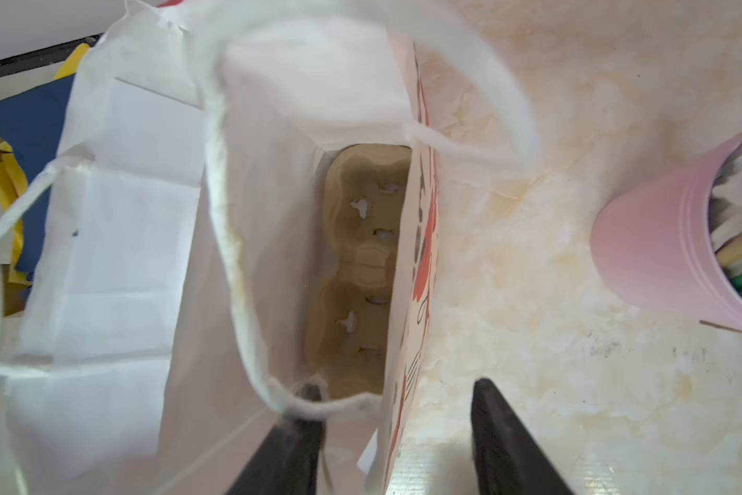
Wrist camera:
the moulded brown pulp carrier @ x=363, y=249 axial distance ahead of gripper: 0.218 m
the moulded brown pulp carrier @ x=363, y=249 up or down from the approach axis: down
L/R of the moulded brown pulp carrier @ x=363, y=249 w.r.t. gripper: left
